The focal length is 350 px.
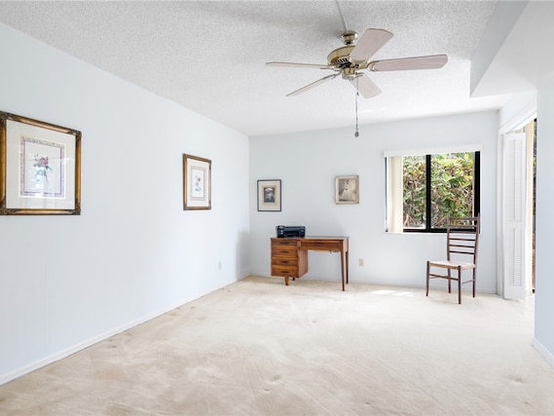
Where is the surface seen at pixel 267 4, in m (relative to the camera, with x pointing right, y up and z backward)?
(-0.06, 1.25, -2.12)

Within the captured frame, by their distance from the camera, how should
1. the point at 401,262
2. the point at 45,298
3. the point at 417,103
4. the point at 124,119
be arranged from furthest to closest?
the point at 401,262, the point at 417,103, the point at 124,119, the point at 45,298

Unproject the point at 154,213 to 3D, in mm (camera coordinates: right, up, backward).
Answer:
(-1345, -63, -3741)

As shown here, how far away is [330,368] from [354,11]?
2440mm

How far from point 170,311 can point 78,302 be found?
3.98ft

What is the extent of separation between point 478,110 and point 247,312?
12.9 feet

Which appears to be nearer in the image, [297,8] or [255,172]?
[297,8]

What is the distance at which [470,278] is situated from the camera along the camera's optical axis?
479cm

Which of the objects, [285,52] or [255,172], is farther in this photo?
[255,172]

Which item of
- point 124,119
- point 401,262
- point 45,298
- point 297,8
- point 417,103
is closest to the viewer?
point 297,8

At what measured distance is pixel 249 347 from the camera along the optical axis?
290 centimetres

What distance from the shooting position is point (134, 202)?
11.4 feet

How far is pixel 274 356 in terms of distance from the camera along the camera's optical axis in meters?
2.74

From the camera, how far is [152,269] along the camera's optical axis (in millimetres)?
3698

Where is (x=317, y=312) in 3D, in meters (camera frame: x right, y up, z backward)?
(0.45, -1.16, -3.86)

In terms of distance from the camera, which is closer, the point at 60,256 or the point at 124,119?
the point at 60,256

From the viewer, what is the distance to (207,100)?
4006 mm

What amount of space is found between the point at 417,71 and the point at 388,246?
2688 millimetres

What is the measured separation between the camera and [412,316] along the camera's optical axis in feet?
12.2

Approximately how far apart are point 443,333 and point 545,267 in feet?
3.29

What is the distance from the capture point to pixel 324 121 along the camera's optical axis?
16.5 feet

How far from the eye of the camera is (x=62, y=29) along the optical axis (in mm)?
2379

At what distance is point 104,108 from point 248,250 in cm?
345
